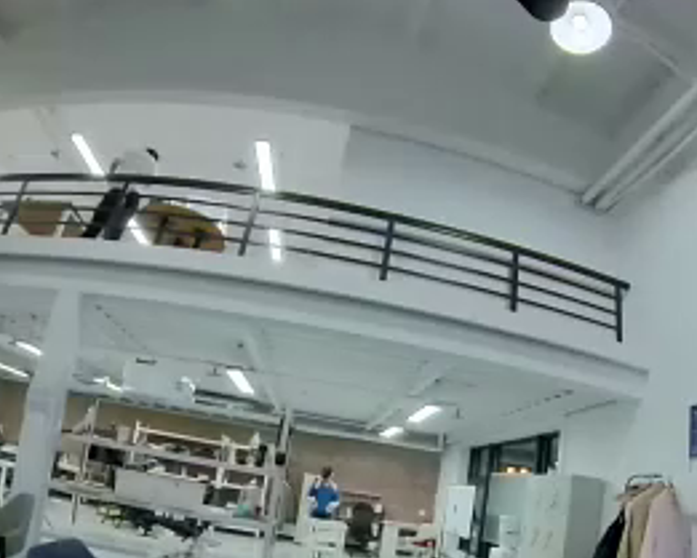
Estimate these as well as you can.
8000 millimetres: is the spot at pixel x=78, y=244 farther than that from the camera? no
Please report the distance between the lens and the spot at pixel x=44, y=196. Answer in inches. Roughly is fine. 160 inches
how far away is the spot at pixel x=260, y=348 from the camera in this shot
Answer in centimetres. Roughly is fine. 449 centimetres
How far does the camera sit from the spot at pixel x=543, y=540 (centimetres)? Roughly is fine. 340 centimetres
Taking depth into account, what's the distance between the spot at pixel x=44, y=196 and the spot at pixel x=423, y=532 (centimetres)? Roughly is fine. 686 centimetres
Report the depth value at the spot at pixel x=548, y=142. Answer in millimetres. 4658 millimetres
